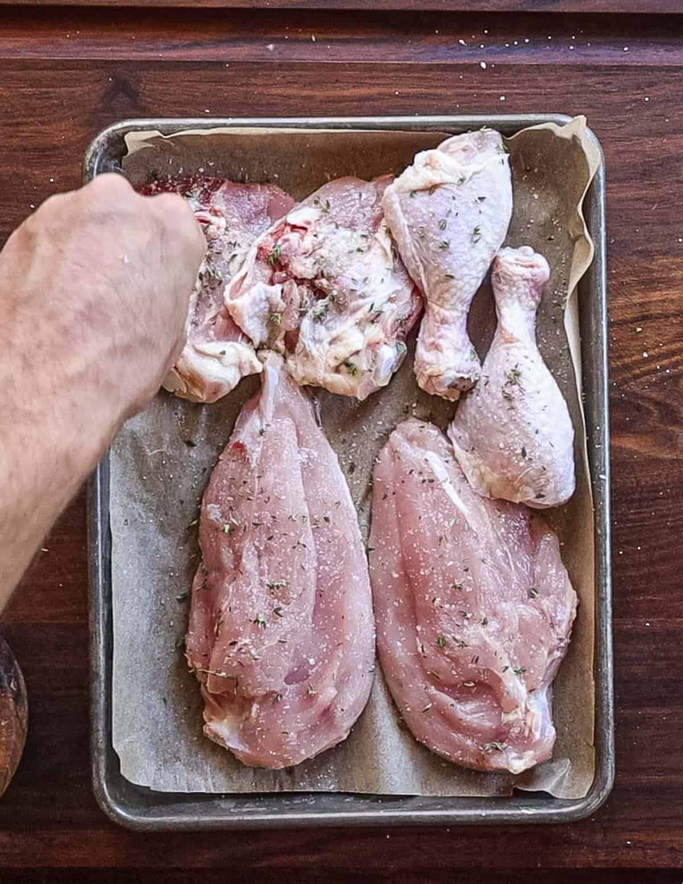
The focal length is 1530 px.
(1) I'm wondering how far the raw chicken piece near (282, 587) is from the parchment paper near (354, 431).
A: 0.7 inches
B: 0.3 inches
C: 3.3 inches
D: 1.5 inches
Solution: C
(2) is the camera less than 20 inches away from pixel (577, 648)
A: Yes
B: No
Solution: B
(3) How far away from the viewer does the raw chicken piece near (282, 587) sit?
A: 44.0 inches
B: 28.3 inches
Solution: B
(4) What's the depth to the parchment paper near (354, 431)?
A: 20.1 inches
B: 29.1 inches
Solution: B
